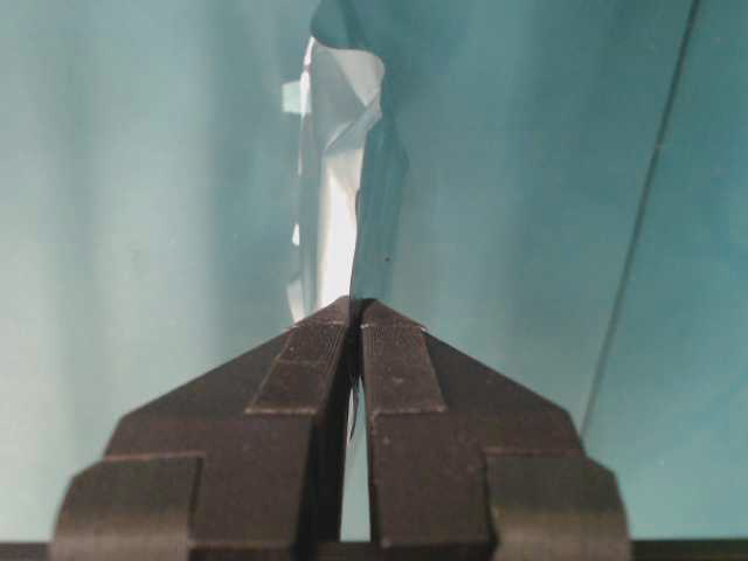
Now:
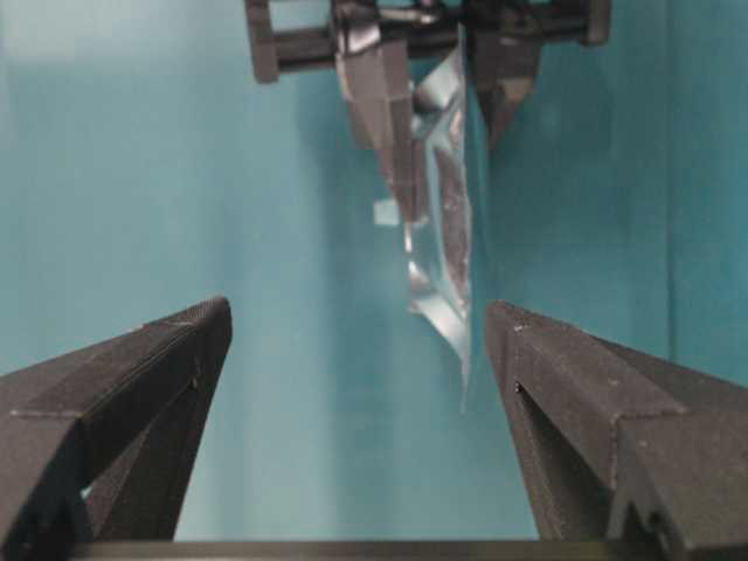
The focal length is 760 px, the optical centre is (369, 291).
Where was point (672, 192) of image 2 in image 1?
[671, 109]
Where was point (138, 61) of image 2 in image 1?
out of view
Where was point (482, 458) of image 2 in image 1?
hidden
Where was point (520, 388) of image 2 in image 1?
on the gripper
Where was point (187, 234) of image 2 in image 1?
[22, 109]
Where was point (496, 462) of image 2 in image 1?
hidden
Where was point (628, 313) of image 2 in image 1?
[582, 247]
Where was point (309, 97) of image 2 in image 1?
out of view
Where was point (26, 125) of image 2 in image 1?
out of view
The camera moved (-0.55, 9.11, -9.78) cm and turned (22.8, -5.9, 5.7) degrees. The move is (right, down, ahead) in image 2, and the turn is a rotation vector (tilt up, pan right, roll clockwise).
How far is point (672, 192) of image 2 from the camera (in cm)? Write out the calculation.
Same point in image 1: (671, 109)
Lens distortion: small
Without the rotation = (671, 109) rotated by (-22.8, 5.9, -5.7) degrees = (753, 380)
Shift in y = 380 − 192 = 188 px
Pixels from centre = 380 − 291 = 89 px
Depth = (focal length × move down − pixels from centre × move ahead) ÷ shift = (760 × 9.11 − 89 × (-9.78)) ÷ 188 = (6923.6 − (-870.42)) ÷ 188 = 7794.02 ÷ 188 = 41.5 cm
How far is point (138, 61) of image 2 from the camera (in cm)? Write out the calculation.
Same point in image 1: out of view, so can't triangulate
Depth ≈ 38.5 cm
